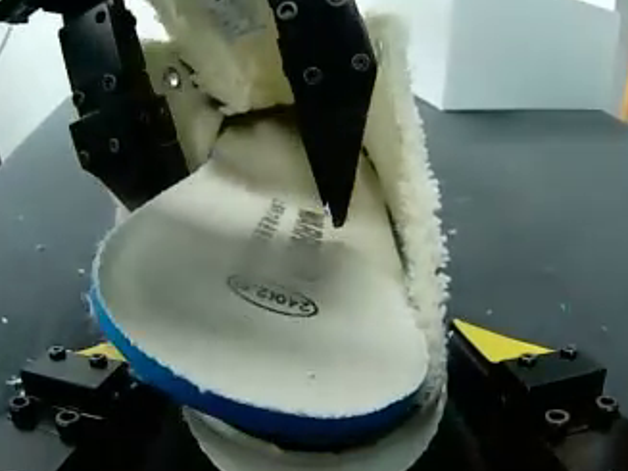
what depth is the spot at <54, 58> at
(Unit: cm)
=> Approximately 114.8 centimeters.
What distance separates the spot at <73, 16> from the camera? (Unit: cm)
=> About 9.7 centimeters from the camera.
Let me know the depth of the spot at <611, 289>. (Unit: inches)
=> Looks like 6.1 inches.
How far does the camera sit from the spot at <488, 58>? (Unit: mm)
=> Estimated at 353 millimeters.
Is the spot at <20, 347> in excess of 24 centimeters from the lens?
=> No
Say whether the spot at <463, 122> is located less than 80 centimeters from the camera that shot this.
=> Yes
